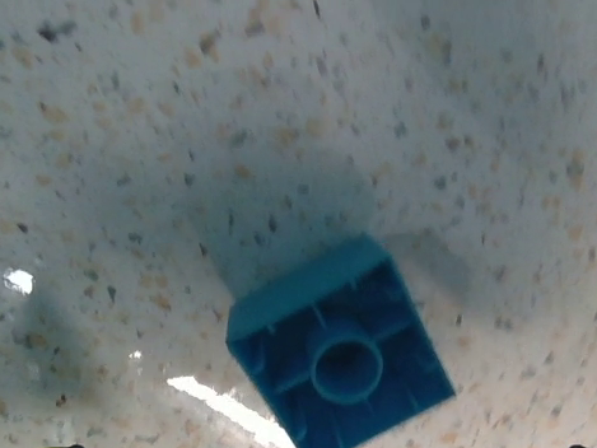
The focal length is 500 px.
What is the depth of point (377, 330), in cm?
9.4
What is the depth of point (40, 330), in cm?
10.1
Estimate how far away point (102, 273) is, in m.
0.099
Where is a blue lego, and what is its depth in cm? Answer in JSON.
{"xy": [330, 341], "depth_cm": 8.7}
